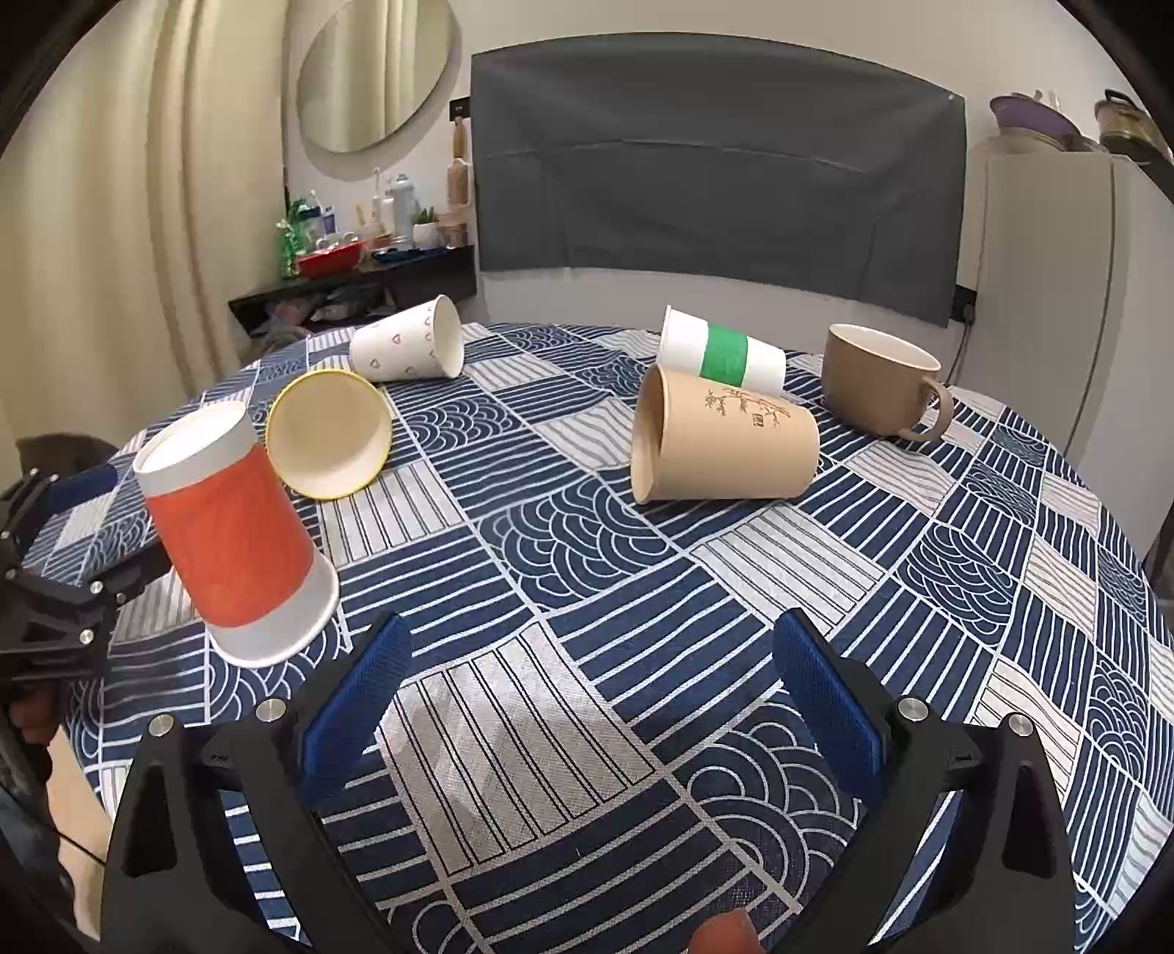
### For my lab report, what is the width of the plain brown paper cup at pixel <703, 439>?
about 5 centimetres

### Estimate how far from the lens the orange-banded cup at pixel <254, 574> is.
about 13 centimetres

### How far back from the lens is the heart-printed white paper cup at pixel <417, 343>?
about 34 centimetres

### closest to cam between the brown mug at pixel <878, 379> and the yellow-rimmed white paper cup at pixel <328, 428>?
the yellow-rimmed white paper cup

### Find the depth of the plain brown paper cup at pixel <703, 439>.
about 19 centimetres

